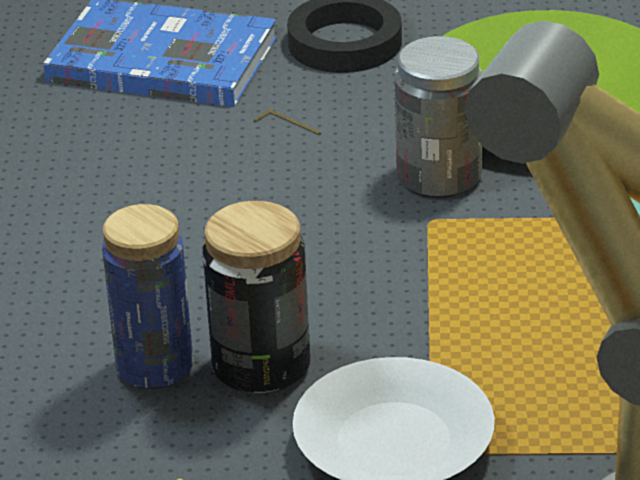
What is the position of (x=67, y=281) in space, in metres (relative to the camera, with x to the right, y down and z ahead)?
(-0.211, 0.035, 1.846)

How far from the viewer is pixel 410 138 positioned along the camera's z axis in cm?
189.5

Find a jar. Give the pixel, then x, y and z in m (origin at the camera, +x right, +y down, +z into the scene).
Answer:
[256, 297], at (-0.048, 0.043, 1.656)

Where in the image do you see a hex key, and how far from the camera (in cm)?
(288,119), 203.4 cm

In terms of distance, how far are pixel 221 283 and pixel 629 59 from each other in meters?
0.596

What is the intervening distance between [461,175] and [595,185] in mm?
514

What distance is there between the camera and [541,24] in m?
1.406

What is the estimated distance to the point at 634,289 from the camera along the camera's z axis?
4.676ft

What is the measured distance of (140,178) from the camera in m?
1.968

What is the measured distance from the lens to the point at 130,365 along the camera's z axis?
5.617ft

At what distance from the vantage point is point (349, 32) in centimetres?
216.2

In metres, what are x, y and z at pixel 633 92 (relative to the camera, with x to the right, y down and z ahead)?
(0.290, -0.137, 2.044)

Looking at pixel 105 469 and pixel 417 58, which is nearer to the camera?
pixel 105 469

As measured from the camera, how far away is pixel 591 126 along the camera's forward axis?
54.84 inches

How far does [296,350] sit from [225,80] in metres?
0.431

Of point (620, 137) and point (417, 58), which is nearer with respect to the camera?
point (620, 137)

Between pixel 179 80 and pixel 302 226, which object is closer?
pixel 302 226

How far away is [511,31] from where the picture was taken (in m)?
2.125

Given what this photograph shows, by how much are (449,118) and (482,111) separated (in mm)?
490
